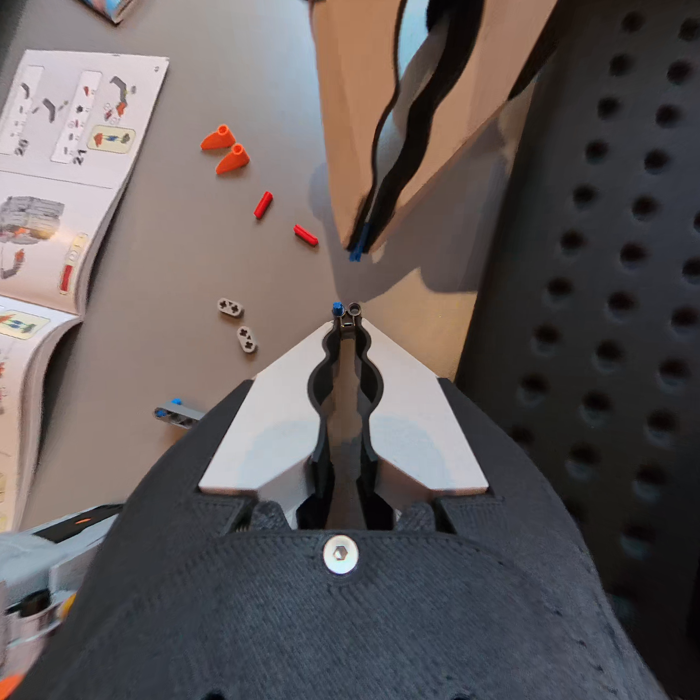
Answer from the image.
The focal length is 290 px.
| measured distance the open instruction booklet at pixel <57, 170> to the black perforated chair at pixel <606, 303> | 333 millimeters |
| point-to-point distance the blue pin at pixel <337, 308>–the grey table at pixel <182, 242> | 115 millimeters |
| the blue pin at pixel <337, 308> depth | 145 millimeters |
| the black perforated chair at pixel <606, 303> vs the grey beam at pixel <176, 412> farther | the grey beam |
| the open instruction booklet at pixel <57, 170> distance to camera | 201 millimeters |
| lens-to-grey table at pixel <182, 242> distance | 182 millimeters |
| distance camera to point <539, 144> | 138 millimeters |
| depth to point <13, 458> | 171 millimeters |
